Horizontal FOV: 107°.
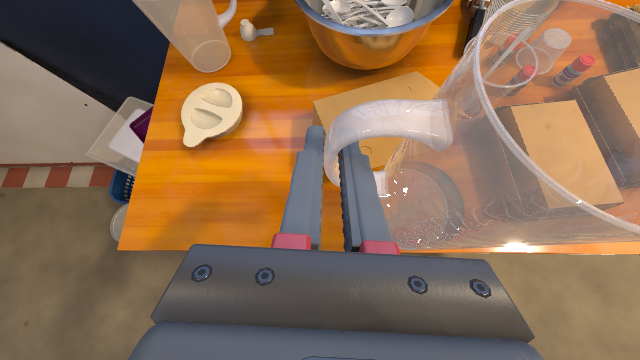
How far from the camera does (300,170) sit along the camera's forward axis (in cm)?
11.3

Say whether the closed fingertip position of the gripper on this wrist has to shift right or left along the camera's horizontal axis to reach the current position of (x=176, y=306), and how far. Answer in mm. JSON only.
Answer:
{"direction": "left", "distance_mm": 38}

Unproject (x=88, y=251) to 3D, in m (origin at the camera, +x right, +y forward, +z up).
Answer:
(-1.112, 1.136, -0.344)

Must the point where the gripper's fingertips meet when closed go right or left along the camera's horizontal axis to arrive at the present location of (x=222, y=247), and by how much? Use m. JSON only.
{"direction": "left", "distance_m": 0.034}

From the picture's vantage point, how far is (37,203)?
1.23 metres

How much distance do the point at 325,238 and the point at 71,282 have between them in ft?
4.70

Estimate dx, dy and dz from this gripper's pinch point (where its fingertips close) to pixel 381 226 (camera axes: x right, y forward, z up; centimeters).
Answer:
(1.5, -7.9, -4.6)

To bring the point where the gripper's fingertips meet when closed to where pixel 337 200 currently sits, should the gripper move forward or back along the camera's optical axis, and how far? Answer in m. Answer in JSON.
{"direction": "forward", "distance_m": 0.206}

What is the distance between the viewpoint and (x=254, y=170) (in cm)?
39.6

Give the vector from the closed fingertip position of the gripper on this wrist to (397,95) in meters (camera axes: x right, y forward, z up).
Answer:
(0.107, 0.184, 0.095)

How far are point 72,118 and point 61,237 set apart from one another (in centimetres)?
63.6

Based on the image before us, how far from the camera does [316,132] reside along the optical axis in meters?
0.15

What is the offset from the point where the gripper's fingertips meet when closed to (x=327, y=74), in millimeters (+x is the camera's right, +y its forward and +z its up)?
(6, 280, 169)

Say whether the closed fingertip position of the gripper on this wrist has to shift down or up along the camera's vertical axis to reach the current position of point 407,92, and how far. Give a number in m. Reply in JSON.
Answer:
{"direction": "up", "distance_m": 0.100}

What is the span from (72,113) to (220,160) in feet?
3.22

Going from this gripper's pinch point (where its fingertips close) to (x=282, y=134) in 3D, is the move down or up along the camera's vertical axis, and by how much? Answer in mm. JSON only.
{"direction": "up", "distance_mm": 50}

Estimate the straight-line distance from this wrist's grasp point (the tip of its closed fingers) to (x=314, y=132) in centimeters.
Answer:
2.0

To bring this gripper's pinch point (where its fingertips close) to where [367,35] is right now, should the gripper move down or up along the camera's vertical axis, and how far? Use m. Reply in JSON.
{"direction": "up", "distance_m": 0.164}

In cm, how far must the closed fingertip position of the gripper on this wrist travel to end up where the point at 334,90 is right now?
30.1

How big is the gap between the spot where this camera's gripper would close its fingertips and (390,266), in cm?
11.7
